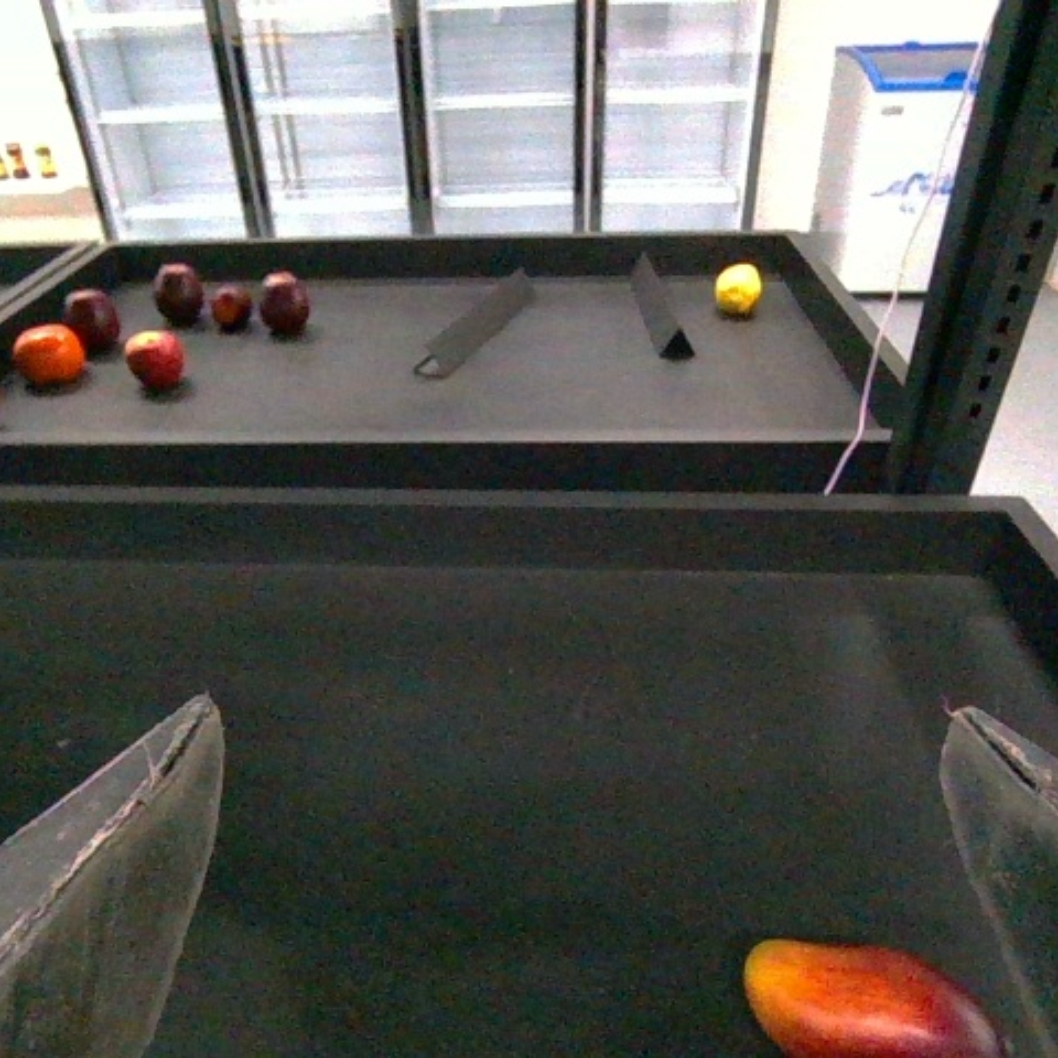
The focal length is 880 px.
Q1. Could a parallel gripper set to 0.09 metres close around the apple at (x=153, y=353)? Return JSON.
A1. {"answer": true}

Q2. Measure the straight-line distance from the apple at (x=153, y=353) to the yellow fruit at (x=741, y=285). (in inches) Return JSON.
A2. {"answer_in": 33.7}

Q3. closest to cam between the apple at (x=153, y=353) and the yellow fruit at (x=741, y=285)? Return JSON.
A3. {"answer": "apple"}

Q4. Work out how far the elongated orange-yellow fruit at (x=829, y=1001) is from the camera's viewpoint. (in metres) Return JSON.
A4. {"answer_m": 0.432}

